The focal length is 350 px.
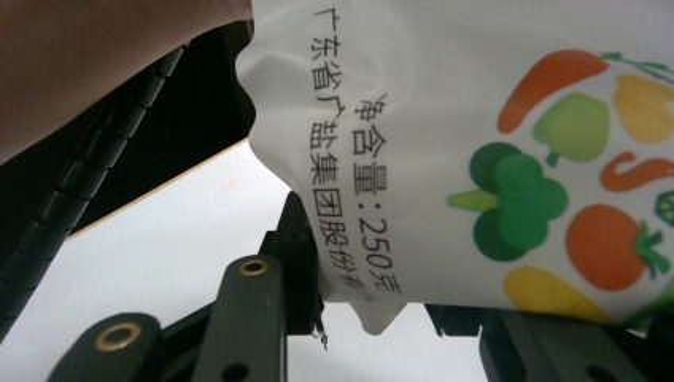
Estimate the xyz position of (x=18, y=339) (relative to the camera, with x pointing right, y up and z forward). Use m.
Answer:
(-0.232, -0.109, 0.251)

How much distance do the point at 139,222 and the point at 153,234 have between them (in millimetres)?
39

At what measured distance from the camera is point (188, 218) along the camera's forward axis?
0.36m

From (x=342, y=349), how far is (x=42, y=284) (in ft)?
0.93

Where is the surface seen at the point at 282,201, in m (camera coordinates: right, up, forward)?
(-0.057, -0.011, 0.362)

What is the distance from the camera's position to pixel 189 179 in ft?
1.45

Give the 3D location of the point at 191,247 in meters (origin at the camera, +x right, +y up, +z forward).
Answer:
(-0.132, -0.052, 0.315)

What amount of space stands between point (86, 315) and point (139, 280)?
0.04m

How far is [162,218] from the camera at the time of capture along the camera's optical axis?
14.44 inches

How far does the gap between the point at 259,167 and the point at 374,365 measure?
0.30m

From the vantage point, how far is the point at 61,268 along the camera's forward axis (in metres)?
0.32

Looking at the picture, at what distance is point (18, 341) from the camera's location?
249 millimetres

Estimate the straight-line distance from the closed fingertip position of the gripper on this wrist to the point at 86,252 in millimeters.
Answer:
341

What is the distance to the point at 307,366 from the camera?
0.20 m

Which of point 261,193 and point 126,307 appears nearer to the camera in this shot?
point 126,307

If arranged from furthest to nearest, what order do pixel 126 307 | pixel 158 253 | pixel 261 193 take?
1. pixel 261 193
2. pixel 158 253
3. pixel 126 307

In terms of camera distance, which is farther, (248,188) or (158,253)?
(248,188)

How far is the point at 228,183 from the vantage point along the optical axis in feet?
1.36

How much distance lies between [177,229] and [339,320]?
20.6cm

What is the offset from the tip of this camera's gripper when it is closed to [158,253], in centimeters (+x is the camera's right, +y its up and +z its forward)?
(-17.2, -5.1, 20.2)

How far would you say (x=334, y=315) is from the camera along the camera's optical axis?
0.23 meters

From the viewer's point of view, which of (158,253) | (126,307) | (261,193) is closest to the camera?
(126,307)

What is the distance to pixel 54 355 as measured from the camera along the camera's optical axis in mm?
234

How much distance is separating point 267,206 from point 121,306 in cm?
15.1
